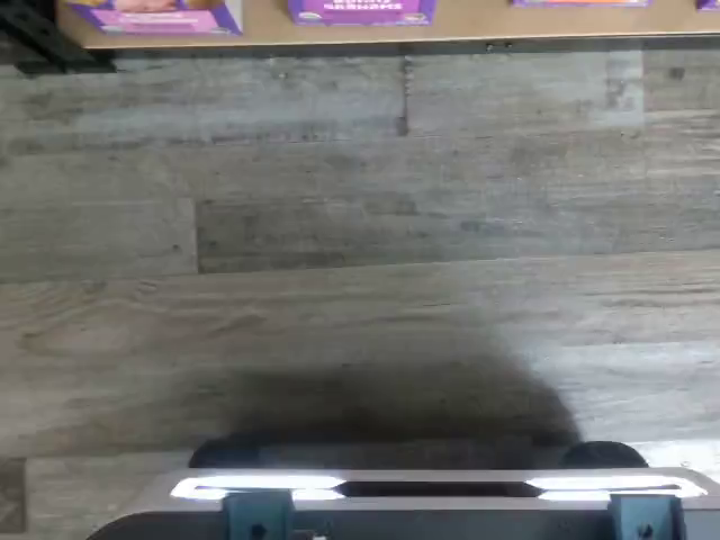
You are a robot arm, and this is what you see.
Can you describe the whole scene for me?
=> The camera looks down at a floor of wood-look planks, with a tan shelf holding purple packages along the top. At the bottom is part of a machine with bright white lights and two dark teal brackets, and a dark shadow falls on the floor in front of it.
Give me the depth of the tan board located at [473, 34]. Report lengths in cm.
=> roughly 69.0 centimetres
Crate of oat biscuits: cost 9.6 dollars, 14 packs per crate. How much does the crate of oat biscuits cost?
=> 9.6 dollars
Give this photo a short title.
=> Wood-Look Floor Below a Shelf
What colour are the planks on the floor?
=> The planks are a weathered greyish brown.
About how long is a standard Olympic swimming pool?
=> An Olympic swimming pool is 50 metres long.
